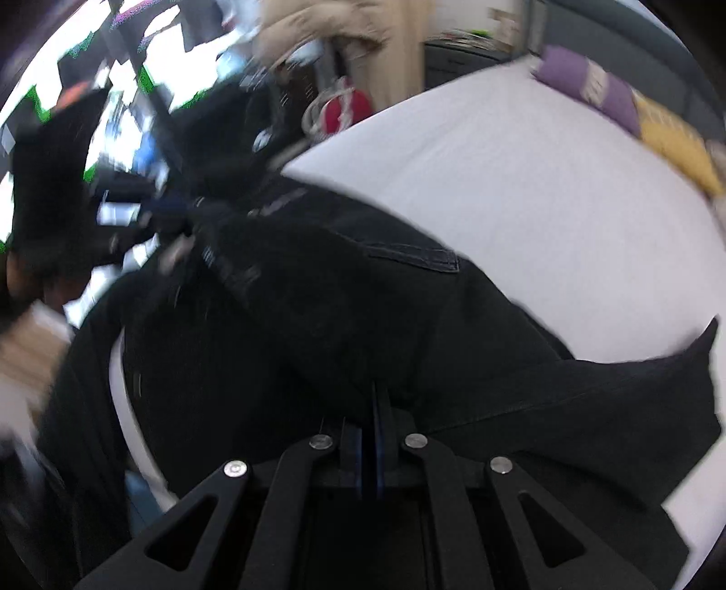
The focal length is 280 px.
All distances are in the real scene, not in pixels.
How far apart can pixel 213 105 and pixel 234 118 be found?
0.537 feet

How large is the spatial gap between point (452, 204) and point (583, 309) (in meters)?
0.165

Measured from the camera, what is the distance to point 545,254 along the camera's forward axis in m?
0.223

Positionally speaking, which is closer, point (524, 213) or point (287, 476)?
point (287, 476)

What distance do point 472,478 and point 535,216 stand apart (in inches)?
11.02

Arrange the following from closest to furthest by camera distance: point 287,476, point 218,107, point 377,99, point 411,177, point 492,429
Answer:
point 287,476 < point 492,429 < point 411,177 < point 218,107 < point 377,99

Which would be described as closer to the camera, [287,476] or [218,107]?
[287,476]

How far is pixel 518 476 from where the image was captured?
58mm

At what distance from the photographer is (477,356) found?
0.135 meters

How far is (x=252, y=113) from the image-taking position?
3.582 ft

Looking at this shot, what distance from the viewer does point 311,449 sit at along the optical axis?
0.244ft

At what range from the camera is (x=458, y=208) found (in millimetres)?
255

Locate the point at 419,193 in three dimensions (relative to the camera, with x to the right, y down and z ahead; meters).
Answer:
(0.059, -0.123, 0.268)

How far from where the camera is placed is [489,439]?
0.117 metres

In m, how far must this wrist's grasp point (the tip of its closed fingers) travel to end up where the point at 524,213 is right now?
0.251

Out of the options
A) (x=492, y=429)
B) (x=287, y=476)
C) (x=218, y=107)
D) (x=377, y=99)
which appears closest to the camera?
(x=287, y=476)

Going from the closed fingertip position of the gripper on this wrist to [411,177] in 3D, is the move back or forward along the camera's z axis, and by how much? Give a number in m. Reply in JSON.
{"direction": "forward", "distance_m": 0.152}

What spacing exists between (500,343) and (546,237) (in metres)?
0.174

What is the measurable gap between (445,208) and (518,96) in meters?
0.535

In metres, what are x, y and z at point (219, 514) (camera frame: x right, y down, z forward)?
(-0.033, 0.046, 0.045)

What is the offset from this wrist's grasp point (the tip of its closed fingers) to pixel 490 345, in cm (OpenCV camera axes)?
(6.7, -1.9, 0.9)

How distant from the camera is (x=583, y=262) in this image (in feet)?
0.710

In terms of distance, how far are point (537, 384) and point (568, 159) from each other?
402mm

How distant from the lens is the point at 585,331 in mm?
187

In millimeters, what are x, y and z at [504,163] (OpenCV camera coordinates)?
(182, -192, 289)

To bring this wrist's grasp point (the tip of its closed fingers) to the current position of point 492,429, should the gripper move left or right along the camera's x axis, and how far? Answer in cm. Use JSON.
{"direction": "right", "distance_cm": 6.2}

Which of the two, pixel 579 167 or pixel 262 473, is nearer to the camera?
pixel 262 473
